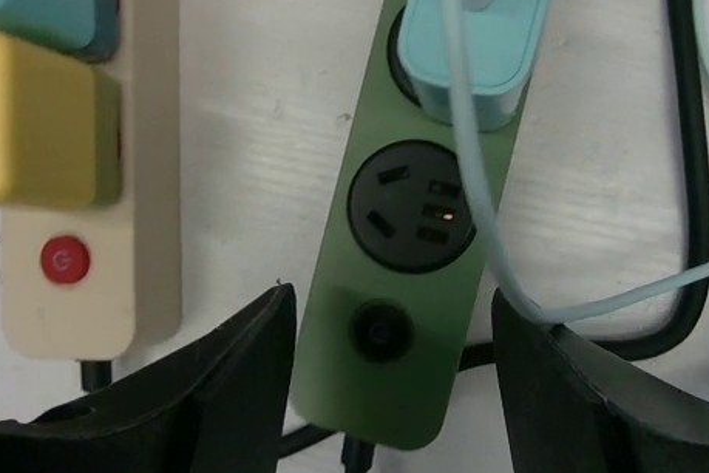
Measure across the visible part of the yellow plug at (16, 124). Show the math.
Real span ≈ 3.8 cm
Endpoints: (16, 39), (16, 204)
Span in pixels = 204 - 39 = 165 px
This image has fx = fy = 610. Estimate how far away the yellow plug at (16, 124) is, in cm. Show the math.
Distance = focal length * real span / span in pixels = 610 * 3.8 / 165 = 14.0 cm
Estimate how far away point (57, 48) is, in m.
0.162
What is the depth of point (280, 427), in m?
0.130
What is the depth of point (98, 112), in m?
0.167
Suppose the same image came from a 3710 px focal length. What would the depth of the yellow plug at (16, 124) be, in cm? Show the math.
Distance = focal length * real span / span in pixels = 3710 * 3.8 / 165 = 85.4 cm
